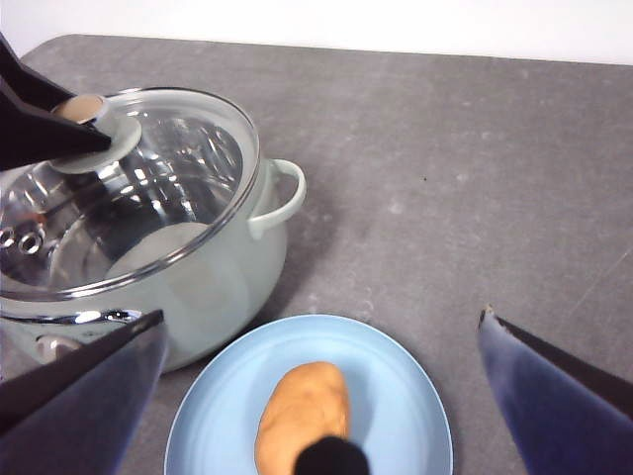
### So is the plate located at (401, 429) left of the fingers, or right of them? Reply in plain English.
In this image, the plate located at (401, 429) sits on the gripper's right.

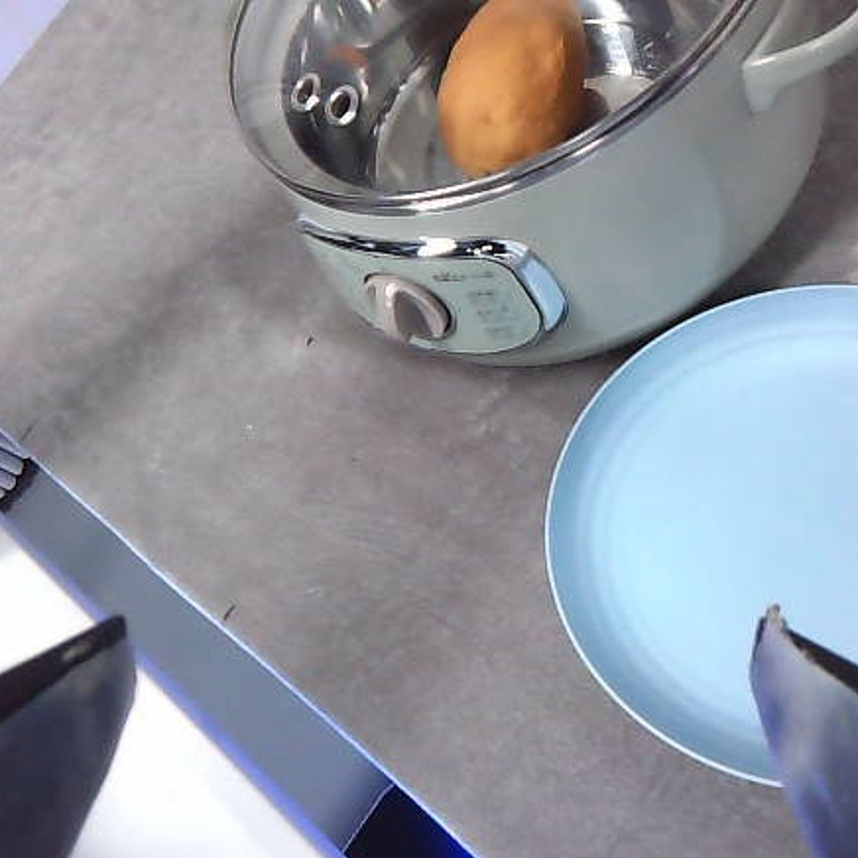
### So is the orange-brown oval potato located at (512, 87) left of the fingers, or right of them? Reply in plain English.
In this image, the orange-brown oval potato located at (512, 87) sits on the gripper's right.

